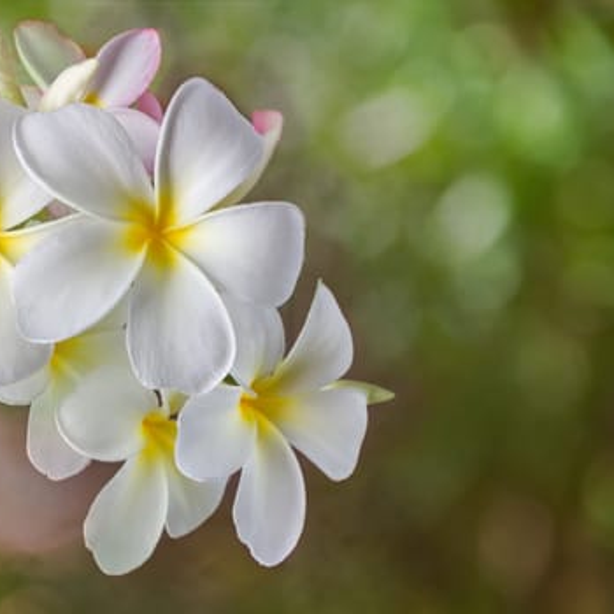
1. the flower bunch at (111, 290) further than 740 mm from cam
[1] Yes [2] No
[2]
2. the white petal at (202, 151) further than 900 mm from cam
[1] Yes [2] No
[2]
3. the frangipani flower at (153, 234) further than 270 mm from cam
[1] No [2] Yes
[2]
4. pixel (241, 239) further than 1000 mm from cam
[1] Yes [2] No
[2]
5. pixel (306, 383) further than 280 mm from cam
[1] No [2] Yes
[2]
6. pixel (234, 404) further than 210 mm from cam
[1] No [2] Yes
[2]
